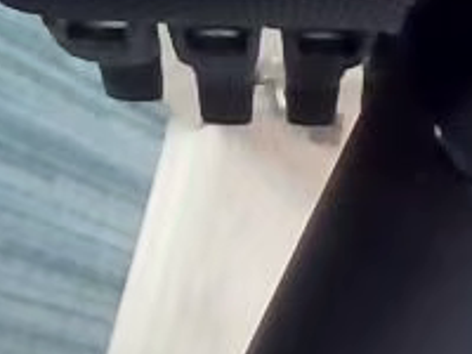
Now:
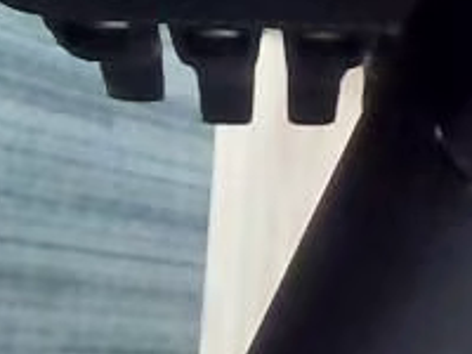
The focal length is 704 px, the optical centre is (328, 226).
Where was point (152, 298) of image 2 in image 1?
[57, 347]
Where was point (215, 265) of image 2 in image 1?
[125, 325]
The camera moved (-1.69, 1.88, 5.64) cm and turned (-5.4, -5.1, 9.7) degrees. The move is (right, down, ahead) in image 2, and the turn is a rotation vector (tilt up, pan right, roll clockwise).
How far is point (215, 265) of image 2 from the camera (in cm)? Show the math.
Same point in image 1: (125, 325)
Lens distortion: small
Without the rotation = (125, 325) rotated by (5.4, 5.1, -9.7) degrees = (206, 283)
Shift in y = 283 − 265 = 18 px
Pixels from centre = 283 − 226 = 57 px
Depth = (focal length × move down − pixels from centre × move ahead) / shift = (704 × 1.88 − 57 × 5.64) / 18 = (1323.52 − 321.48) / 18 = 1002.04 / 18 = 55.7 cm
